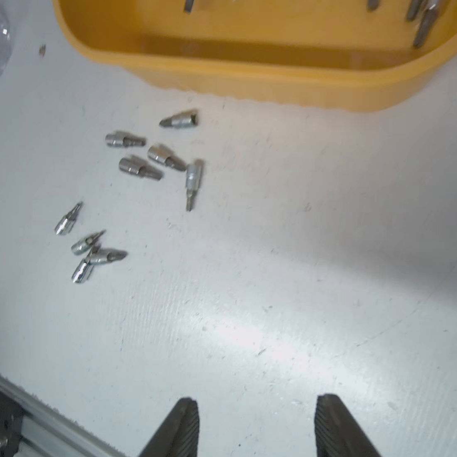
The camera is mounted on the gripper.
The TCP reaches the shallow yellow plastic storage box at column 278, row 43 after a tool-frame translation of 2.8 cm to the right, 11.6 cm up and 16.5 cm forward.
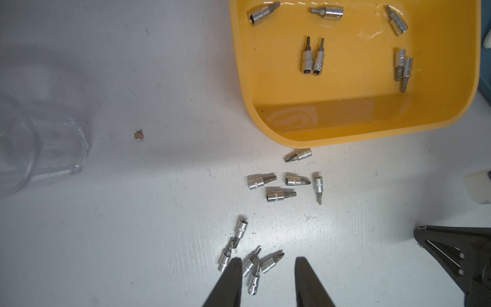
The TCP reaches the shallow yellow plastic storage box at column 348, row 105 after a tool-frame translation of 12.4 cm to the right, 4.6 cm up and 16.5 cm forward.
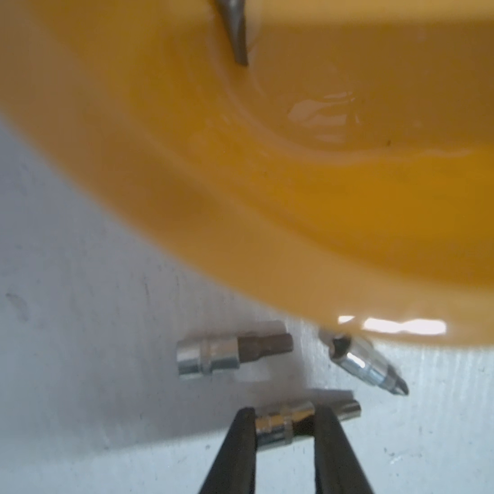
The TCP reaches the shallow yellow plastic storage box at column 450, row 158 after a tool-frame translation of 5.2 cm to the right, 6.8 cm up and 2.1 cm forward.
